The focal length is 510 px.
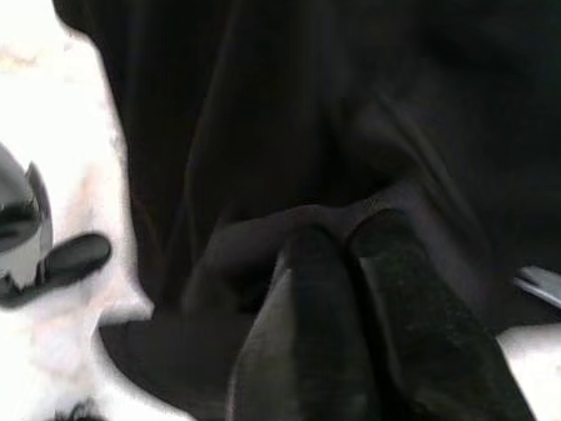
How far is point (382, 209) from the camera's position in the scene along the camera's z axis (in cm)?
9.3

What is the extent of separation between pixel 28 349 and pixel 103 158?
0.316 m

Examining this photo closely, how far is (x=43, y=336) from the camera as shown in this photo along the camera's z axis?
738mm

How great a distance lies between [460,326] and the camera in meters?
0.061

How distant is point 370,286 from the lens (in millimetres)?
69

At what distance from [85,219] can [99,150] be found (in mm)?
119

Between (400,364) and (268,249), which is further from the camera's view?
(268,249)

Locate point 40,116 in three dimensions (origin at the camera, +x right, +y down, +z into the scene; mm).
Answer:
(-393, -153, 836)

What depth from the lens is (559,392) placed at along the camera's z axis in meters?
0.920

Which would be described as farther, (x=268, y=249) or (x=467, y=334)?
(x=268, y=249)

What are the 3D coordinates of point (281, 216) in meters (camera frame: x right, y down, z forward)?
(0.000, 0.001, 0.107)

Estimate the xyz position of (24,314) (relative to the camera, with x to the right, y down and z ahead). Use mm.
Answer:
(-378, 153, 741)

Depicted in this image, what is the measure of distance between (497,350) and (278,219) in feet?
0.183

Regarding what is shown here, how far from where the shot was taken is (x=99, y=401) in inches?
28.73

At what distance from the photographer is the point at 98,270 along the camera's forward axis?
2.557 feet

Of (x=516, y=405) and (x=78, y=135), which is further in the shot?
(x=78, y=135)

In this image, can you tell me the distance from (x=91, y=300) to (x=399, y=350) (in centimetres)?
77.8

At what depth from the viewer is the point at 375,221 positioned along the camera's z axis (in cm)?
8.7

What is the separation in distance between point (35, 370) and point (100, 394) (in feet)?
0.323

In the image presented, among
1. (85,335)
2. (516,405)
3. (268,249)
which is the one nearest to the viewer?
(516,405)

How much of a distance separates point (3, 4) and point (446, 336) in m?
1.024

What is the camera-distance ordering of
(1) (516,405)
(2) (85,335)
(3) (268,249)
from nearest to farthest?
(1) (516,405)
(3) (268,249)
(2) (85,335)

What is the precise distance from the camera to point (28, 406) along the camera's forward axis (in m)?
0.709
